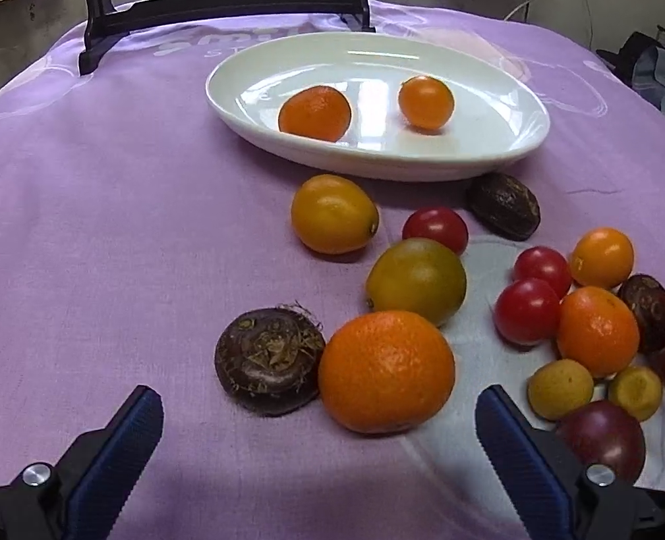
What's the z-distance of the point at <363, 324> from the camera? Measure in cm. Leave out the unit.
12.7
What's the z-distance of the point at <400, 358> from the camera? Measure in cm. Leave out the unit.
11.8
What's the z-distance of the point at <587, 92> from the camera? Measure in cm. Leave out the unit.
39.6
